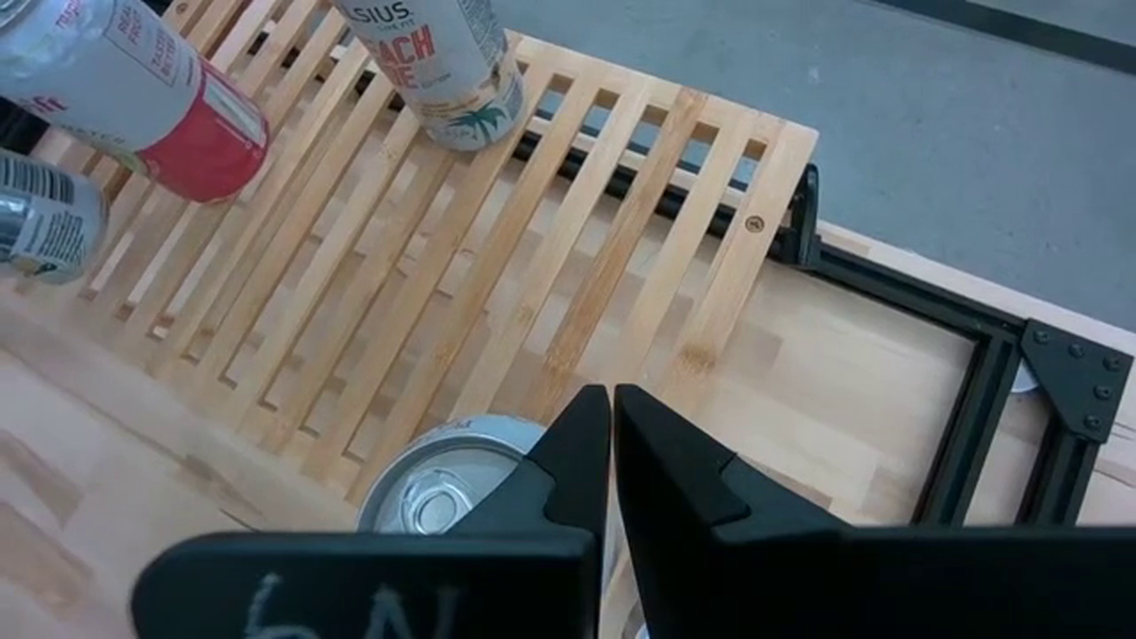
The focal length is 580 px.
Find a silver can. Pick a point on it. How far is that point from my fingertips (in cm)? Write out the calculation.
Where the fingertips would meet: pixel (620, 413), depth ≈ 10.9 cm
Silver can: pixel (54, 205), depth ≈ 27.4 cm
Ahead = object depth - fingertip depth = 27.4 - 10.9 = 16.5 cm
Right of the fingertips ≈ -25.6 cm
Down from the fingertips ≈ -7.1 cm
Total distance = √(ahead² + right² + down²) = √(16.5² + (-25.6)² + (-7.1)²) = 31.3 cm
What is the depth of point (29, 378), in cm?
50.6
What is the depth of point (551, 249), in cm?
27.7
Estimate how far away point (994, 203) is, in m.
1.228
